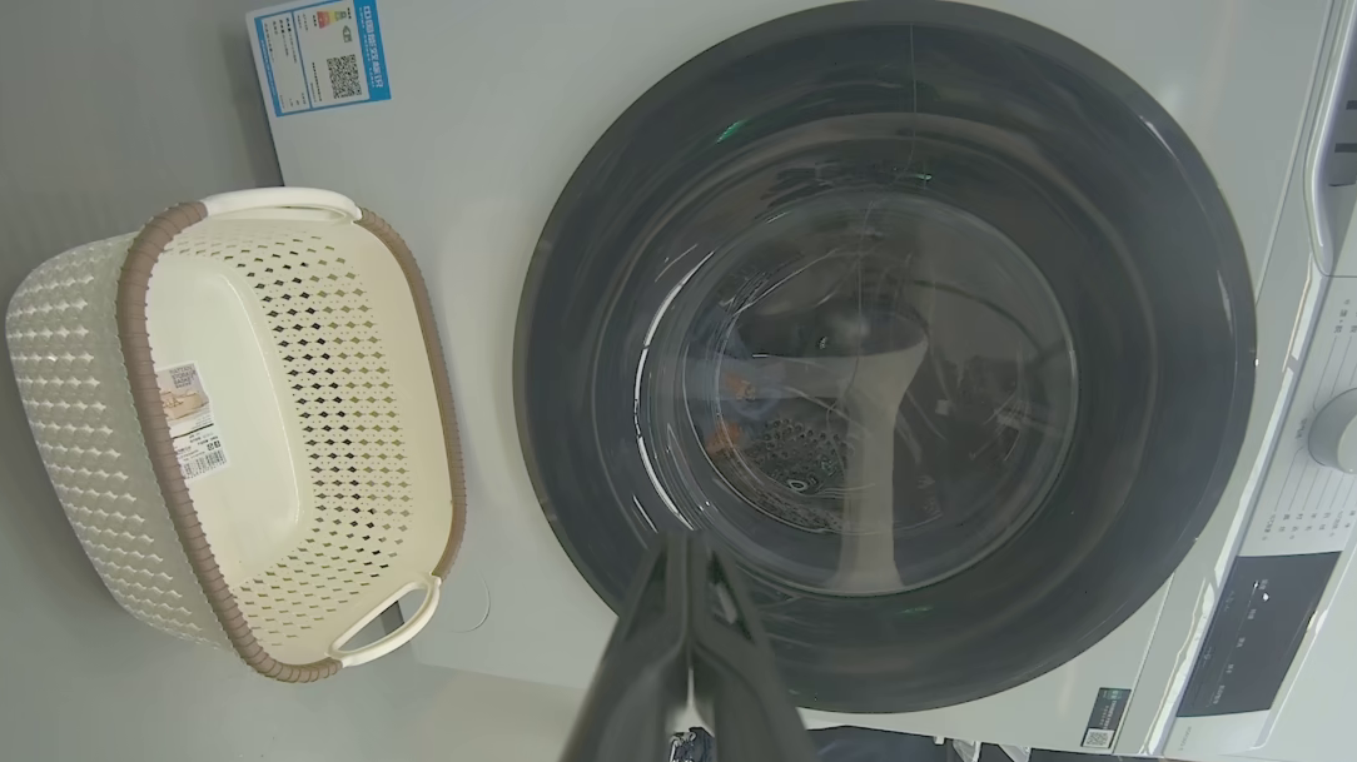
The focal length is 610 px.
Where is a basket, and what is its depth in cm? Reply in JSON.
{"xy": [227, 348], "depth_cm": 41.8}
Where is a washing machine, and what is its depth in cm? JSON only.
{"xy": [944, 289], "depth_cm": 38.4}
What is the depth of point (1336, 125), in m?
0.264
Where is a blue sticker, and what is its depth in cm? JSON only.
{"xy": [321, 48], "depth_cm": 37.6}
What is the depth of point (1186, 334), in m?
0.300
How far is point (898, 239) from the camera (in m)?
0.378
